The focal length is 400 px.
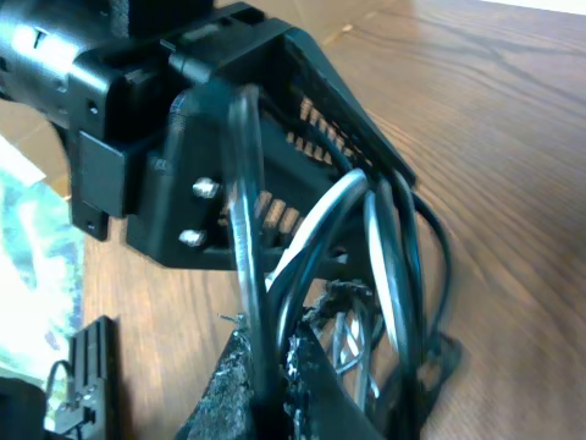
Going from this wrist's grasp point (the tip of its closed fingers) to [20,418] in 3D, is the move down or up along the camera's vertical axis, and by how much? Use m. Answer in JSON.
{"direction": "down", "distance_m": 0.120}

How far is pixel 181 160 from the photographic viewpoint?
100mm

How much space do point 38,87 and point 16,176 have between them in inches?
28.99

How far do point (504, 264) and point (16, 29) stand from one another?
0.376 meters

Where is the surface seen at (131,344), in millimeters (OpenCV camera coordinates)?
(-203, 155, 481)

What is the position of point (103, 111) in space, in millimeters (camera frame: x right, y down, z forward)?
(-48, -27, 96)

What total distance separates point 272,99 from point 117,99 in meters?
0.073

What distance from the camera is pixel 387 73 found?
63.0cm

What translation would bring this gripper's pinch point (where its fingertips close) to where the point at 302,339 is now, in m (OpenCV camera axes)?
(0.010, -0.009, -0.009)

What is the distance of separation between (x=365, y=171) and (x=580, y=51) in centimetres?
48.4

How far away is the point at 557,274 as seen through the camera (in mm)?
336

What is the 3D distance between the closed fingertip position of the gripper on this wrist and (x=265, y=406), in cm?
2.9

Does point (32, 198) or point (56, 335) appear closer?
point (32, 198)

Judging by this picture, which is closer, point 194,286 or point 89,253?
point 194,286

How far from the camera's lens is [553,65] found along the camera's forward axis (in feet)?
1.613

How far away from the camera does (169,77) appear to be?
0.365ft

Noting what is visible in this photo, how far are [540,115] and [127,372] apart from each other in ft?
1.798

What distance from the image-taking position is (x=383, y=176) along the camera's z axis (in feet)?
0.515

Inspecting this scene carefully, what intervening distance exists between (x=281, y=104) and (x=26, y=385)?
12.47 inches

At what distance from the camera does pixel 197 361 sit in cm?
42.3

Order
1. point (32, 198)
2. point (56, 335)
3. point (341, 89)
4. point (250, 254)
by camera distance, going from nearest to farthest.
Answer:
point (250, 254) → point (341, 89) → point (32, 198) → point (56, 335)

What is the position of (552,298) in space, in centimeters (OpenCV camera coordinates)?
(20.2, 6.2, 32.6)

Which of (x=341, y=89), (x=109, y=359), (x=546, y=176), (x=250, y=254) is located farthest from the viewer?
(x=109, y=359)

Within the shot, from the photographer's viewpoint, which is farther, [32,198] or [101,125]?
[32,198]

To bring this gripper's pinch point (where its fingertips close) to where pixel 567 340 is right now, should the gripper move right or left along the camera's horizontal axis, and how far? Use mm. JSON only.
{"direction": "right", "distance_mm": 206}

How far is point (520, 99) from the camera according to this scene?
477 mm

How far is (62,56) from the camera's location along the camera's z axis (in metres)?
0.118
